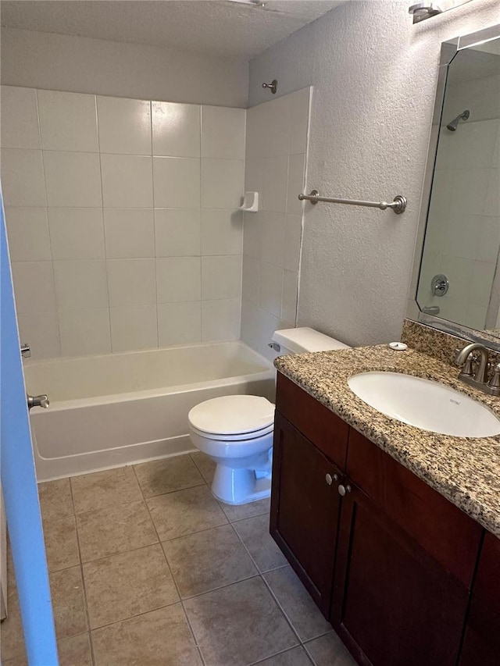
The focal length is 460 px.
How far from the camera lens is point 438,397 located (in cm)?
140

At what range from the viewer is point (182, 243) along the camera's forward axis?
9.75ft

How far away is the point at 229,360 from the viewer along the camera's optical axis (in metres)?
3.27

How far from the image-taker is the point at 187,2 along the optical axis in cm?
197

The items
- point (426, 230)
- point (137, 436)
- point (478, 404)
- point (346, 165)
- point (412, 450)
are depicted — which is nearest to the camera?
point (412, 450)

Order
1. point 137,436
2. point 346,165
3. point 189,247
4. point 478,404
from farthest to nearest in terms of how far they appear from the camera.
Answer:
point 189,247 → point 137,436 → point 346,165 → point 478,404

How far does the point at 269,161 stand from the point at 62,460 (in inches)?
77.9

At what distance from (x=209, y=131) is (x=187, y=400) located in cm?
165

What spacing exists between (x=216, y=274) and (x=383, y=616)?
7.58 ft

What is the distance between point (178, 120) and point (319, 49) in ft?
3.22

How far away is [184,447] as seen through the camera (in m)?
2.60

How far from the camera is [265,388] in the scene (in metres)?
2.69

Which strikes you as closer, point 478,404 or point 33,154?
point 478,404

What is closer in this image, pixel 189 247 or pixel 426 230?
pixel 426 230

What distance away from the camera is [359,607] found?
4.18 ft

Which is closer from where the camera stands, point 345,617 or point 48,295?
point 345,617

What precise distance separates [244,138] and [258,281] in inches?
35.9

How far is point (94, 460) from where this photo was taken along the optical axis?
7.88 feet

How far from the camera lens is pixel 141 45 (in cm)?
256

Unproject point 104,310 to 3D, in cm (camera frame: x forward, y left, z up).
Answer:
(290, 91, 14)

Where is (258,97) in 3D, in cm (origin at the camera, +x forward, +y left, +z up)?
(276, -5, 141)

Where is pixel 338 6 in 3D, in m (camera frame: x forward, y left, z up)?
(1.96, -0.38, 1.39)

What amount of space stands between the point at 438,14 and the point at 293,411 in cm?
136
